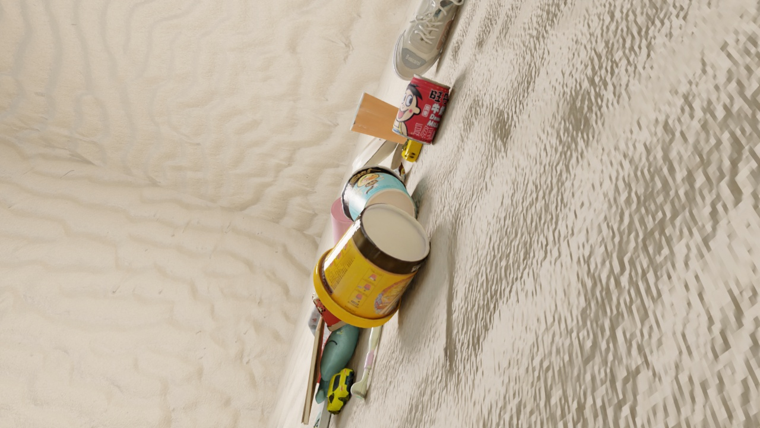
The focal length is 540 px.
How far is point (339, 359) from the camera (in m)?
0.90
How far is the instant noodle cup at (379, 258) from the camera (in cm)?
66.6
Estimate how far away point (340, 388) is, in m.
0.85
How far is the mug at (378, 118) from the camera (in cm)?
105.5
